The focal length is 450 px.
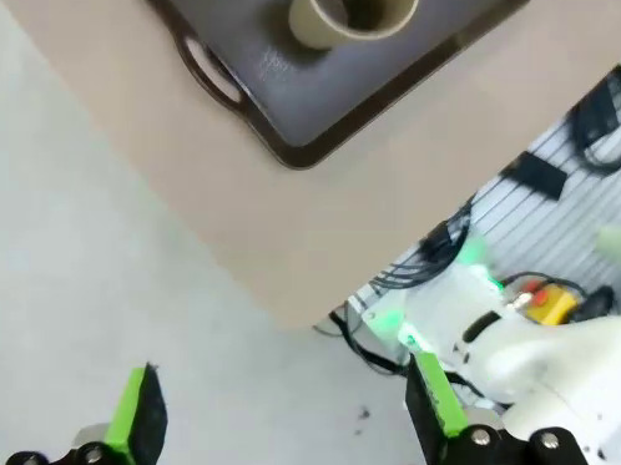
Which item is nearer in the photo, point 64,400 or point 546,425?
point 546,425

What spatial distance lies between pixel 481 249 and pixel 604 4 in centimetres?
45.5

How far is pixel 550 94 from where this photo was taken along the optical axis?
0.532 m

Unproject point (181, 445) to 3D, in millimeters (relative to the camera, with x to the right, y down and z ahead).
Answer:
(-498, 814, 1555)

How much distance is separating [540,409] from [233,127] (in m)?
0.438

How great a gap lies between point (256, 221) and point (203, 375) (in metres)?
1.169

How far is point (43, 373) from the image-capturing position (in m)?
1.385

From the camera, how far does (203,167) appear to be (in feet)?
1.545

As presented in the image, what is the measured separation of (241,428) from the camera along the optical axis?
158.2cm

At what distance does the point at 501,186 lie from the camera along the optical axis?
71.4 cm

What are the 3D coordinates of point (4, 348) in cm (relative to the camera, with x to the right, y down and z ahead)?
(-110.2, 41.0, 133.0)

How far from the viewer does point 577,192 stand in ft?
2.471

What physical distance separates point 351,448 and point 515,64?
1627 millimetres

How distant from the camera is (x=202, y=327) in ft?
4.772

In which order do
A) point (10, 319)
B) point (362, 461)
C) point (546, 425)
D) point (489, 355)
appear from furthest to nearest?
point (362, 461), point (10, 319), point (489, 355), point (546, 425)

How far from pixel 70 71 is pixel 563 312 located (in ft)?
2.730

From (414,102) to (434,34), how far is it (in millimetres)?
87

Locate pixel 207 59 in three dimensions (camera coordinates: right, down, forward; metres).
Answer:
(-0.107, -0.180, 0.440)

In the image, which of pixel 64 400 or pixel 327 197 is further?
pixel 64 400

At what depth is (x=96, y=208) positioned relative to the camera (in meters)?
1.293

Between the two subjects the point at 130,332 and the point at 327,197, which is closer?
the point at 327,197

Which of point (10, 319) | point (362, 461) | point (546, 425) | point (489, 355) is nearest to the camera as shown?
point (546, 425)

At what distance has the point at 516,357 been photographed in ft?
1.578
